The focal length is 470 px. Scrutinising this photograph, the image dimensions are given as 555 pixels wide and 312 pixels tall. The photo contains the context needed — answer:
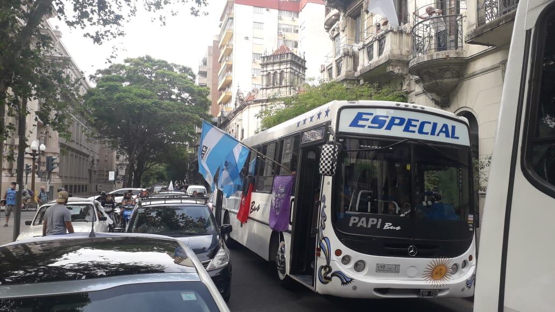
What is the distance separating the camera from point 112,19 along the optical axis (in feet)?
39.2

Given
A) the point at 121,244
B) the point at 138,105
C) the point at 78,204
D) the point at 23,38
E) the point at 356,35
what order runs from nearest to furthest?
1. the point at 121,244
2. the point at 23,38
3. the point at 78,204
4. the point at 356,35
5. the point at 138,105

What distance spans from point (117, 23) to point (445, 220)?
370 inches

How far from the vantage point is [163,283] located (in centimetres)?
285

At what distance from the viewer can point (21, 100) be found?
1355cm

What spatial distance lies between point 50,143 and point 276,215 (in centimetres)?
4143

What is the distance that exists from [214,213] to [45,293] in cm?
1530

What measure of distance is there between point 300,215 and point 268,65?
46.4 meters

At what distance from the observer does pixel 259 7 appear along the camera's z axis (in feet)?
220

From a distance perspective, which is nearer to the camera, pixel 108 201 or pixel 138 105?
pixel 108 201

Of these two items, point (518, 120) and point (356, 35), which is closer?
point (518, 120)

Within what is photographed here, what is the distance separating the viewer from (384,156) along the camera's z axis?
7.09 meters

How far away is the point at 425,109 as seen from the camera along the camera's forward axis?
7504 millimetres

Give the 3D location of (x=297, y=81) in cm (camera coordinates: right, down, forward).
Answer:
(217, -798, 5031)

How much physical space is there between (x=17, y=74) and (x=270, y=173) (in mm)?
5849

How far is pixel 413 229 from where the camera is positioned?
22.6ft

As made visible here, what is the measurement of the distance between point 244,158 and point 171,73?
35.8 meters

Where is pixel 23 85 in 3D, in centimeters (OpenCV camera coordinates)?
(-545, -151, 1005)

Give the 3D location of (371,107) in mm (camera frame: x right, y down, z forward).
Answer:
(1478, -771, 7371)

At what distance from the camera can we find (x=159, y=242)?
380cm

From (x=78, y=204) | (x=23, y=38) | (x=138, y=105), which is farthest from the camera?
(x=138, y=105)

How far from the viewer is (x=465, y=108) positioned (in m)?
16.0

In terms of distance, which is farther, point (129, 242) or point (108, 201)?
point (108, 201)
